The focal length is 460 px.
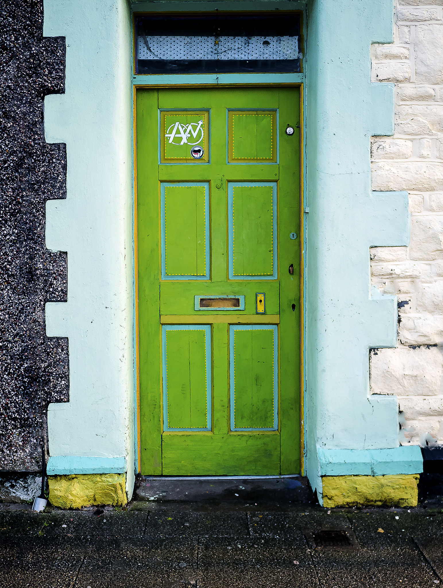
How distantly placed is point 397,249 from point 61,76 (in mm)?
2324

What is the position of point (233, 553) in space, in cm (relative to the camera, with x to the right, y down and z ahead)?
(6, 140, 245)

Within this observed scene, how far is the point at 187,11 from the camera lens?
301cm

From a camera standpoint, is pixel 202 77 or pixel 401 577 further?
pixel 202 77

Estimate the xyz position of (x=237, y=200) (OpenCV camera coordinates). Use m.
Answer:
(0.11, -0.64, 3.12)

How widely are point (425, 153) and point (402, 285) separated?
2.71 ft

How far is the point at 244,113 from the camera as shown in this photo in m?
3.09

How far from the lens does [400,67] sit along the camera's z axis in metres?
2.79

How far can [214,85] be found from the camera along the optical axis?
3045 mm

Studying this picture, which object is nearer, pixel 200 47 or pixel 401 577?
pixel 401 577

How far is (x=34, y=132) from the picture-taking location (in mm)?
2824

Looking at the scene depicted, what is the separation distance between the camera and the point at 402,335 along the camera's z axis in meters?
2.87

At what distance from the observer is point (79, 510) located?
287 cm

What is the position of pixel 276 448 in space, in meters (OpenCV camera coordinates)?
(0.38, 1.07, 3.18)

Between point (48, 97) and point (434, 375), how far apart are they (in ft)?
9.72

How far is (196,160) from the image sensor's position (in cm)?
310

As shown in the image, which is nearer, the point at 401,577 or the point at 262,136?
the point at 401,577

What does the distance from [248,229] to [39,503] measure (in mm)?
2230

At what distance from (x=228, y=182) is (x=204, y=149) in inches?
10.7

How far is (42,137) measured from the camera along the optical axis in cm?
282

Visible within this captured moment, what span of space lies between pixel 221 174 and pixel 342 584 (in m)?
2.46
